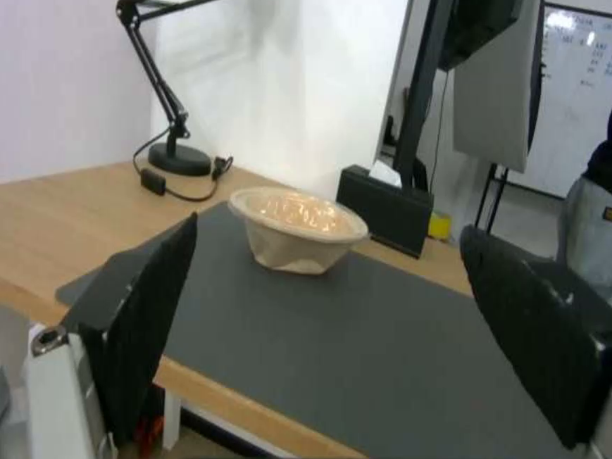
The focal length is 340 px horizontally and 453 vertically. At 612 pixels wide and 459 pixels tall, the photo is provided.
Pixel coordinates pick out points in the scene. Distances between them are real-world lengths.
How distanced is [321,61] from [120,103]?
2.005ft

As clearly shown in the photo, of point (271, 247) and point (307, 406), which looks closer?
point (307, 406)

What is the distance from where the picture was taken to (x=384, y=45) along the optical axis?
84.8cm

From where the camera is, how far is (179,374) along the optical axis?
12.93 inches

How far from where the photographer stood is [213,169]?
2.866 feet

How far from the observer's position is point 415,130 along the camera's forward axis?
98.6cm

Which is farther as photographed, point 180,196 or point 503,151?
point 503,151

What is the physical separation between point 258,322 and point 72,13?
85.4 cm

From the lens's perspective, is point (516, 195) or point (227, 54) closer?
point (227, 54)

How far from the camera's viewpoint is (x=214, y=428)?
1.238m

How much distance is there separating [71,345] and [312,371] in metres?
0.308

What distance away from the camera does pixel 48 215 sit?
1.598ft

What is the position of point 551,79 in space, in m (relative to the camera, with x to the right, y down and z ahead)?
(1.684, -0.776, 2.385)

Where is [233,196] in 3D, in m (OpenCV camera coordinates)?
(-0.108, -0.038, 0.512)

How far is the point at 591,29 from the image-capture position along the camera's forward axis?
89.18 inches

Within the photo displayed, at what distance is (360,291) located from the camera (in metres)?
0.535

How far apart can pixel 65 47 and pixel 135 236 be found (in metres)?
0.633
